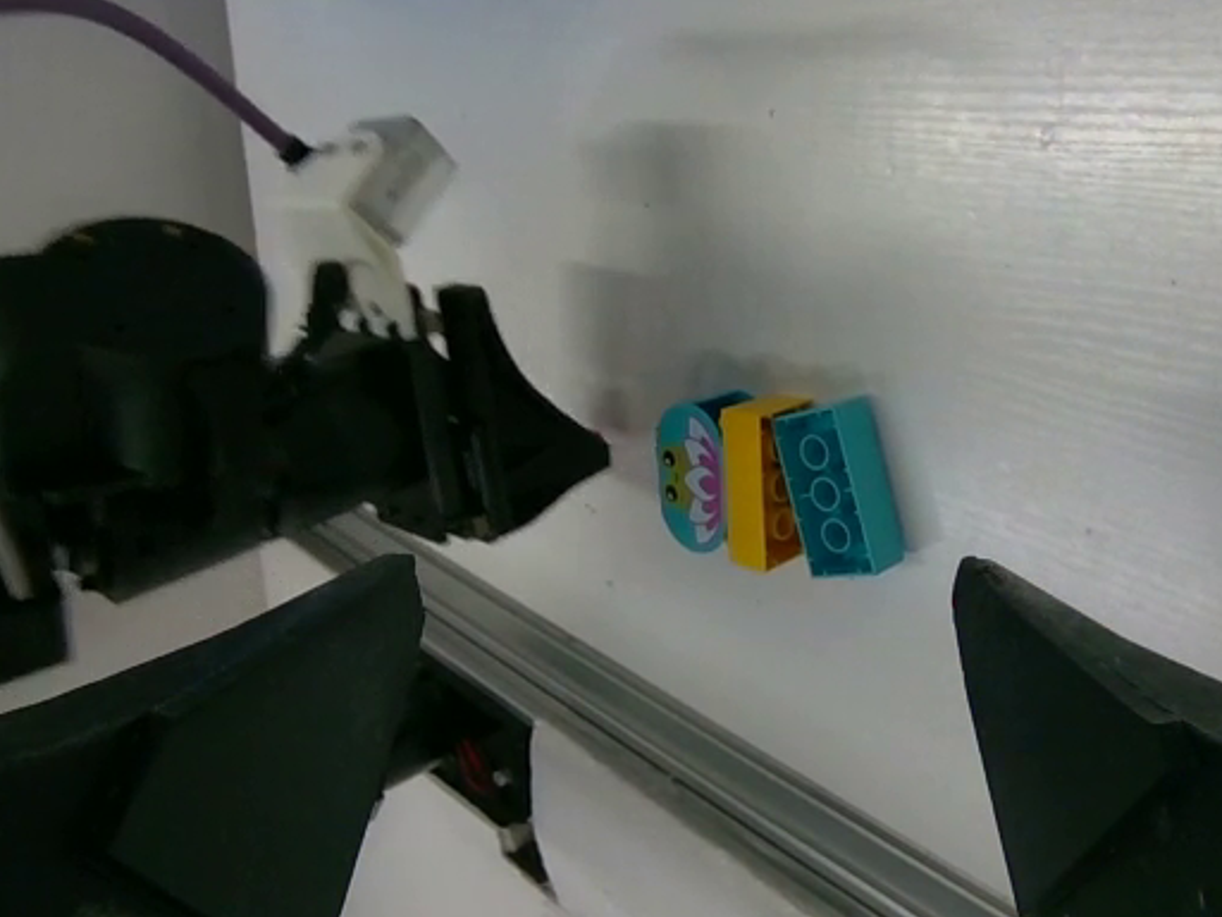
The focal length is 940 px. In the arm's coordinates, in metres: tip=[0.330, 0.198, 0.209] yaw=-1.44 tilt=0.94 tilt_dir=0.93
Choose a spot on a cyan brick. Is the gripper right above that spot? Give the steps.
Cyan brick: pixel (838, 485)
Spot straight below the gripper: (1146, 401)
Offset right in the image: about -0.098 m
Offset up in the image: about -0.044 m
Image right, in the arm's axes = (cos(yaw), sin(yaw)) = (cos(-1.44), sin(-1.44)) = (0.130, -0.991)
Image up, in the arm's axes = (-sin(yaw), cos(yaw)) = (0.991, 0.130)
Move = offset right * image right + offset up * image up = -0.098 * (0.130, -0.991) + (-0.044) * (0.991, 0.130) = (-0.056, 0.091) m
Target = tip + move = (0.330, 0.198) + (-0.056, 0.091) = (0.274, 0.289) m
Distance to move = sqrt((-0.056)^2 + 0.091^2) = 0.107 m
Lined up (within 0.02 m)? 0.107 >= 0.02, so no
